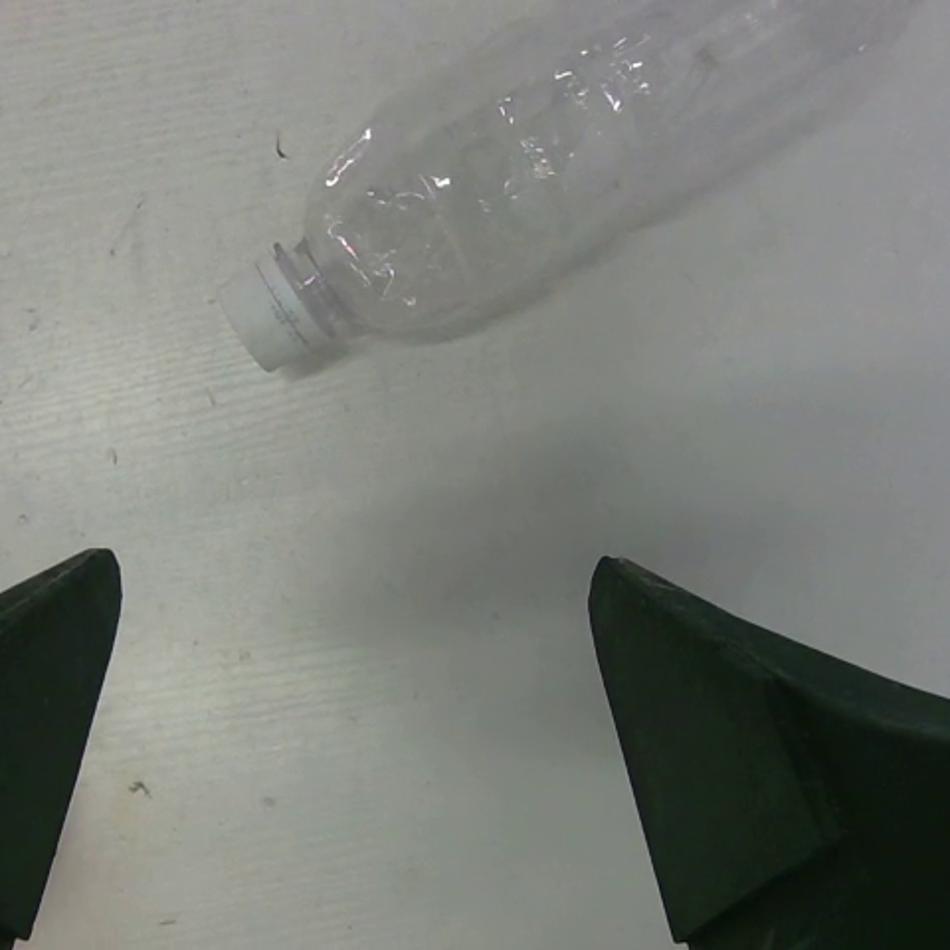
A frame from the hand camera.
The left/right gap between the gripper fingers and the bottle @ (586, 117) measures 0.060 m to the right.
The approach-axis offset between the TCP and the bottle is 0.121 m.
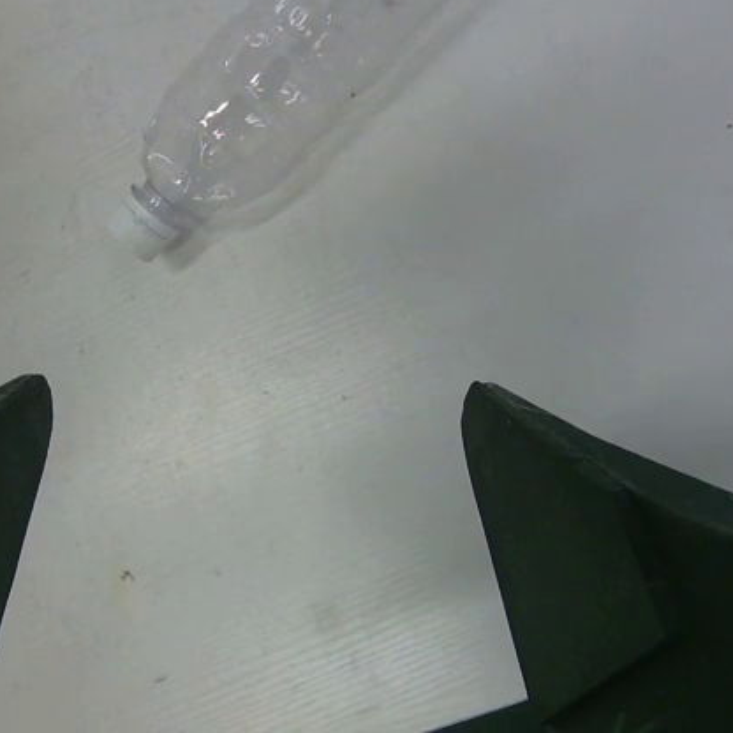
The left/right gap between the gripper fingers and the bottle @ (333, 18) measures 0.033 m to the right.
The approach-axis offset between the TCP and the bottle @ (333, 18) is 0.227 m.
